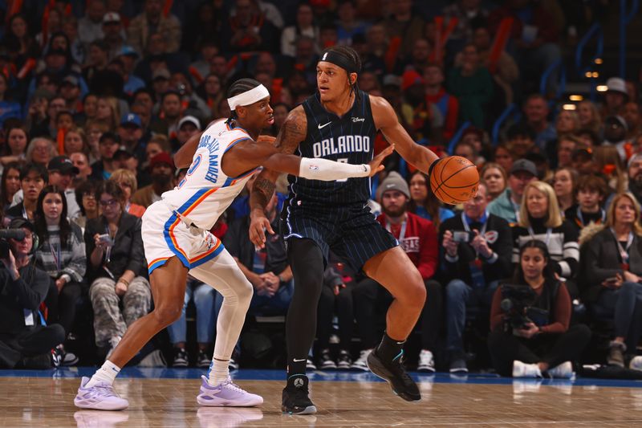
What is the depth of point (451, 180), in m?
11.014
